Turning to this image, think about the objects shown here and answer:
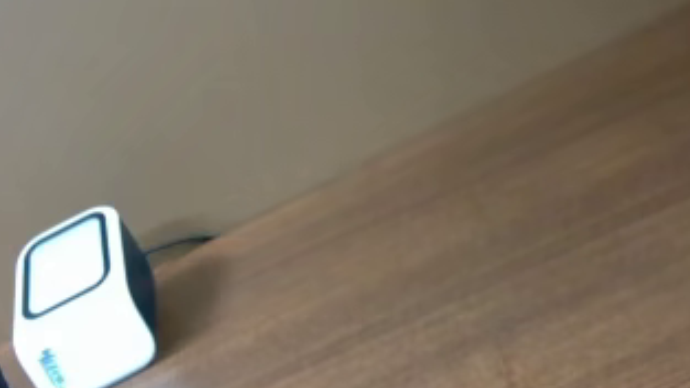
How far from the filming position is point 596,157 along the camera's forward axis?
48.2cm

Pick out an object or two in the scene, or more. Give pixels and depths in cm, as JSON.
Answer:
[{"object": "brown wooden table", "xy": [538, 327], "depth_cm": 37.2}]

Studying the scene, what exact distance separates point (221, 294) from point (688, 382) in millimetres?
345

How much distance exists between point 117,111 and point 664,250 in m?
0.430

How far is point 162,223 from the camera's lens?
0.643 metres

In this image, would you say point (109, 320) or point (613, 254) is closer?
point (613, 254)

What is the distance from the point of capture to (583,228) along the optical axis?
16.70 inches

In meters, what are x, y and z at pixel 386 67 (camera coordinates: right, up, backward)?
(0.036, 0.109, -0.610)

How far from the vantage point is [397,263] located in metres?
0.481

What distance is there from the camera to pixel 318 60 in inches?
23.61

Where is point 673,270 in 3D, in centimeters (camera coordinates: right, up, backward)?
(16.8, -3.9, -36.5)

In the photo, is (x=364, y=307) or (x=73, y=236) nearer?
(x=364, y=307)

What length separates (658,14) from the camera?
0.623 metres

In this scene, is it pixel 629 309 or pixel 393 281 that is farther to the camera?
pixel 393 281

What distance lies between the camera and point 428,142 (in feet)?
2.028

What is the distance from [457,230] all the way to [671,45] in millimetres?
255

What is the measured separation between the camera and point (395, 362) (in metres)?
0.400

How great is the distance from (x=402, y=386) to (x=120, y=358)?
224 mm
